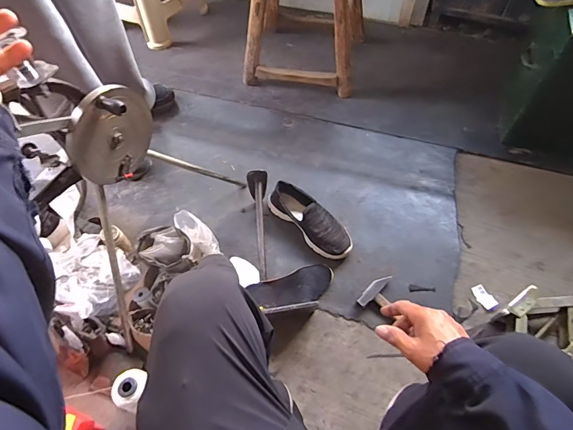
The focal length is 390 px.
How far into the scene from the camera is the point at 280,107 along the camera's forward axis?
124.3cm

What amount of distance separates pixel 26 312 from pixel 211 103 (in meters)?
1.098

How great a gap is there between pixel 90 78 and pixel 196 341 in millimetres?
674

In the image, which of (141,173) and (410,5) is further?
(410,5)

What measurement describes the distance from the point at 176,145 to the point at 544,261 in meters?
1.031

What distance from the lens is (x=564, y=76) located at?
0.886 meters

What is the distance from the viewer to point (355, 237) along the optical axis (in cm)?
99.7

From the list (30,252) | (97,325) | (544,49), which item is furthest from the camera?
(544,49)

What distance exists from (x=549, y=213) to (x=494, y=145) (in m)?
0.262

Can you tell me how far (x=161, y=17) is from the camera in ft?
4.331

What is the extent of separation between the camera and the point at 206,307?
0.518 metres

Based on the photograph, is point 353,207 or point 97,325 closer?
point 97,325

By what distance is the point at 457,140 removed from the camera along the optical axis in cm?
113.1

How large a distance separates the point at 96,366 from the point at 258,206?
1.624 feet

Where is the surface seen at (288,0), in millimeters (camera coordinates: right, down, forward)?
(7, -858, 1539)

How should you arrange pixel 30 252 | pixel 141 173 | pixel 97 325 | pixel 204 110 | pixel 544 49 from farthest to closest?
pixel 204 110 > pixel 141 173 > pixel 544 49 > pixel 97 325 > pixel 30 252

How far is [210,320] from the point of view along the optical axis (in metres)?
0.511

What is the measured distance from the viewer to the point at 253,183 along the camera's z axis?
3.199 ft

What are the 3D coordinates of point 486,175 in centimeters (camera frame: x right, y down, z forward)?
(53.4, -10.6, 103.0)

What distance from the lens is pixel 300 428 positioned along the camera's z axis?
48.6 centimetres

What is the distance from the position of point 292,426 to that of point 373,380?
37.2 centimetres

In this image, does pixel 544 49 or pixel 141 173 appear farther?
pixel 141 173

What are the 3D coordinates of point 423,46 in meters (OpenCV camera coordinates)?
(0.462, -0.567, 1.301)
